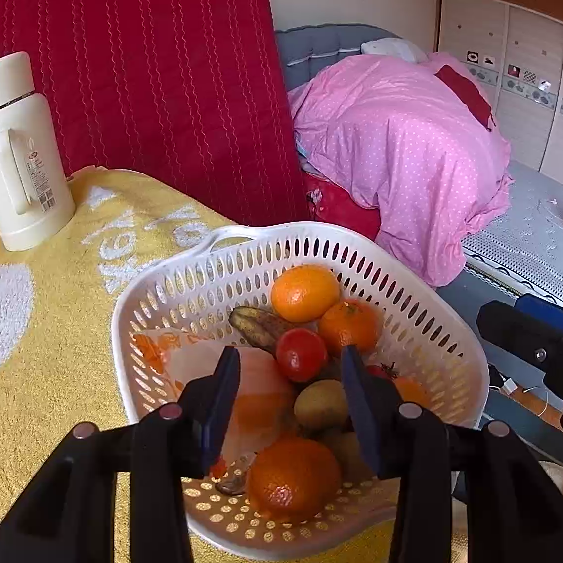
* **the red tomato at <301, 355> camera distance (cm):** 15.3
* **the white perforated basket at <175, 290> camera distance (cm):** 17.4
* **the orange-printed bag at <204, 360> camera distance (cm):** 13.7
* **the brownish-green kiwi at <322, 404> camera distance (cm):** 13.5
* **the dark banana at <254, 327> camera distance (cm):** 18.7
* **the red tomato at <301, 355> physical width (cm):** 2.7
